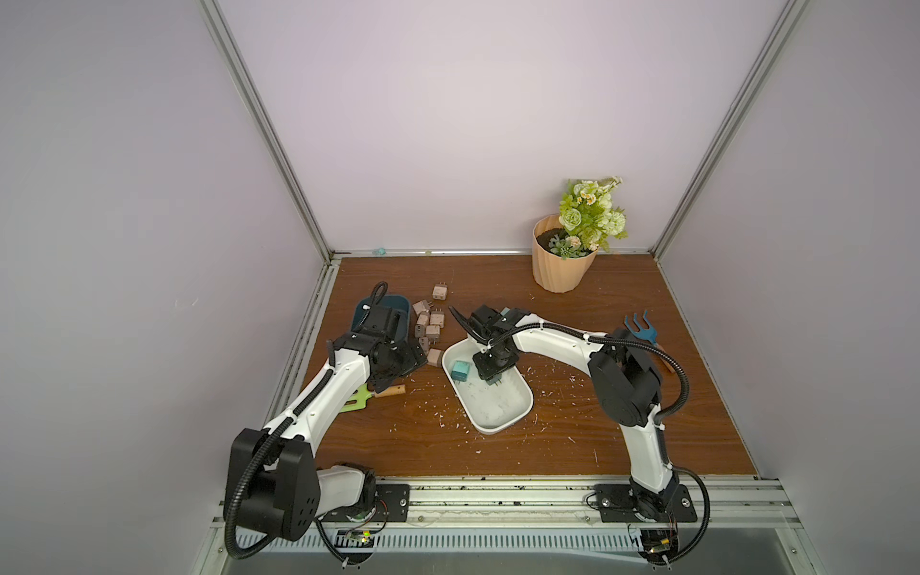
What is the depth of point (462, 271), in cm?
118.2
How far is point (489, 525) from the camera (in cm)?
72.8
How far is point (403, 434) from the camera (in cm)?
85.4
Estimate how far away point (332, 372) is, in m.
0.54
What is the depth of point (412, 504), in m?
0.77
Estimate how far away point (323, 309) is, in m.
1.11
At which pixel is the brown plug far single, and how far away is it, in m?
(439, 291), 1.108 m
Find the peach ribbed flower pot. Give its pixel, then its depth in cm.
(553, 272), 103.4 cm
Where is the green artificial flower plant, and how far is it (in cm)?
(589, 219), 93.4 cm
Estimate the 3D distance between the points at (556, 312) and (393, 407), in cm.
56.1
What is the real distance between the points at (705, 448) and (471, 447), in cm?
56.2
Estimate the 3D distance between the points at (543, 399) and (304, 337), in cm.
73.5
